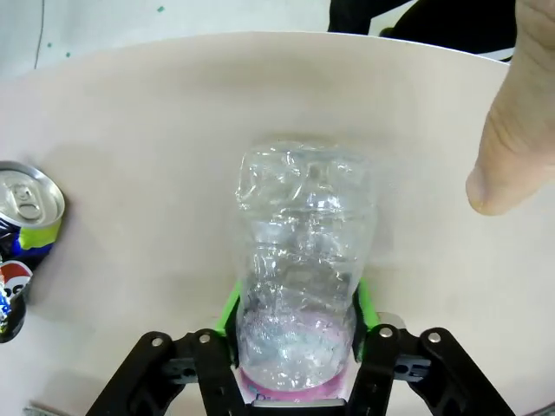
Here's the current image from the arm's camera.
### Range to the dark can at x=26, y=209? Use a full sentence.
Measured from the camera, the dark can at x=26, y=209 is 115 millimetres away.

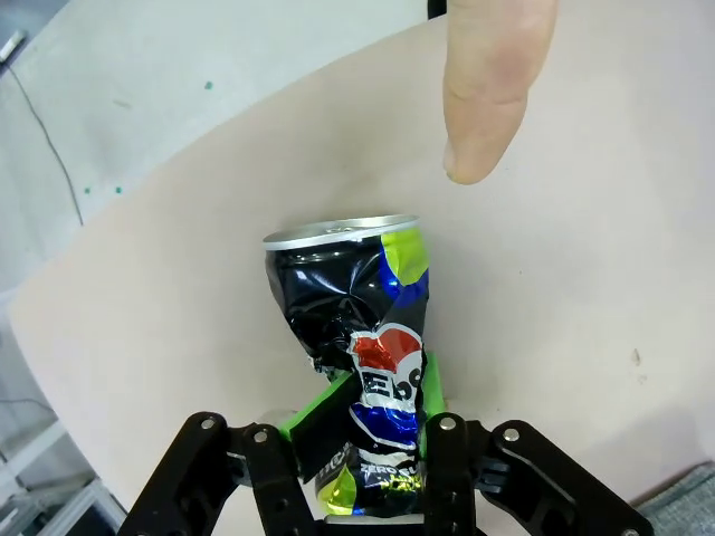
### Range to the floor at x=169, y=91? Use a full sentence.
Measured from the camera, the floor at x=169, y=91 is 984 millimetres away.

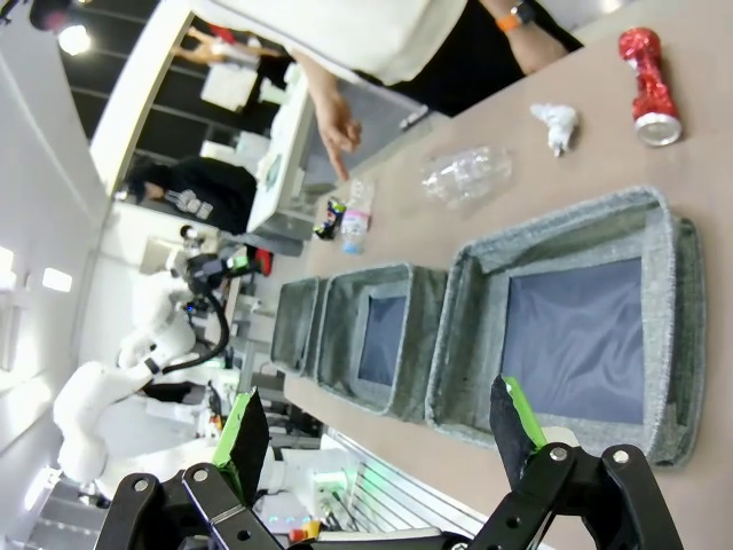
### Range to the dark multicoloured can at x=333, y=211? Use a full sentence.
Measured from the camera, the dark multicoloured can at x=333, y=211 is 1046 millimetres away.

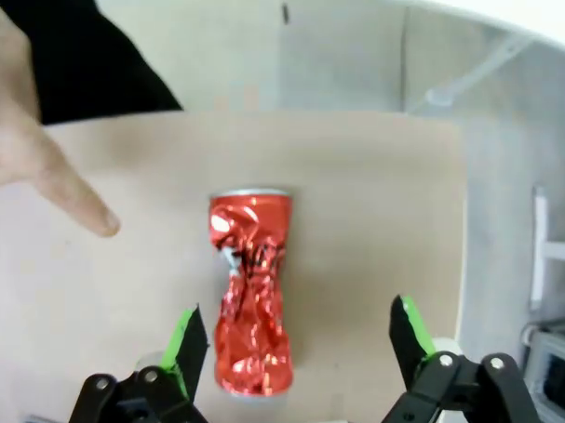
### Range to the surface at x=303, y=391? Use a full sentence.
Measured from the camera, the surface at x=303, y=391 is 229 millimetres away.

